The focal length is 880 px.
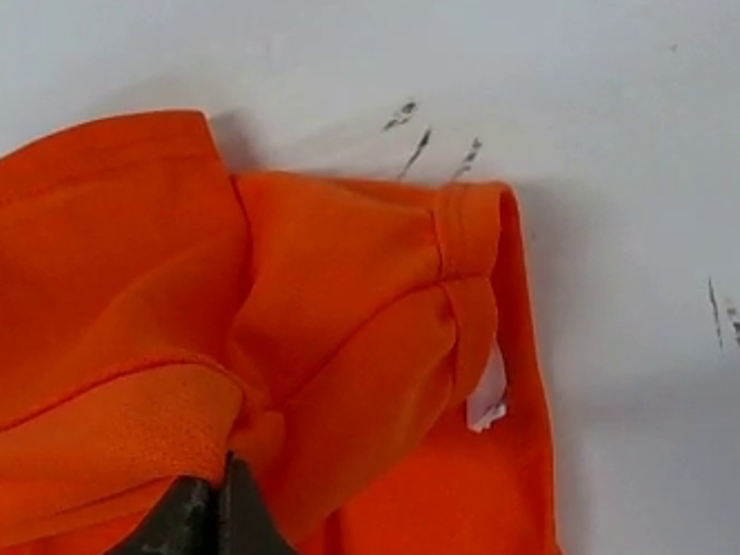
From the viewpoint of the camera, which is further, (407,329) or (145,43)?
(145,43)

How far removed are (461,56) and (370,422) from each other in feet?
0.35

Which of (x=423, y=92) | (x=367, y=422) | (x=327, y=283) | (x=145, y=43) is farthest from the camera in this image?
(x=145, y=43)

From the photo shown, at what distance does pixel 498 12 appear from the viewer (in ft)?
0.80

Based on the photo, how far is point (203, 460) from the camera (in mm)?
152

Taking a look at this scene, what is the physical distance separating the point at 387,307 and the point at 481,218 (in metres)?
0.03

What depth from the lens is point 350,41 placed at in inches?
10.05

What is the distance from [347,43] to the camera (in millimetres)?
256

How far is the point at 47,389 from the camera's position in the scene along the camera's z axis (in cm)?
21.2

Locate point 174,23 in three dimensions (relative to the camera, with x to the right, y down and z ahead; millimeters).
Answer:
(-61, -78, 273)

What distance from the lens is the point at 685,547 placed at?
0.22m

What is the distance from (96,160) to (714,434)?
0.18 m

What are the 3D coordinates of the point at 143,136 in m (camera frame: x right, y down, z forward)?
(-0.064, -0.040, 0.245)

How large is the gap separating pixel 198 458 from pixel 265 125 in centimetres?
13.3

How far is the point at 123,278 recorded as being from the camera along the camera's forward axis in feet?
0.78

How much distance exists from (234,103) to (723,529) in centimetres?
17.6

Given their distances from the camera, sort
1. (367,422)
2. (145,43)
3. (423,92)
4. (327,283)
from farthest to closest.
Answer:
(145,43)
(423,92)
(327,283)
(367,422)

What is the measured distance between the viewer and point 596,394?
0.23 metres

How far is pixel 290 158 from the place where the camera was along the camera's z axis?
0.847ft

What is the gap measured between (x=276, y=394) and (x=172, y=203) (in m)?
0.07

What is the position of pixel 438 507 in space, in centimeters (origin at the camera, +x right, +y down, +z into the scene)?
(1.8, 6.2, 23.3)

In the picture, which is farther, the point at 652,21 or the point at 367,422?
the point at 652,21

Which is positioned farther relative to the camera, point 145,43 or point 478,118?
point 145,43
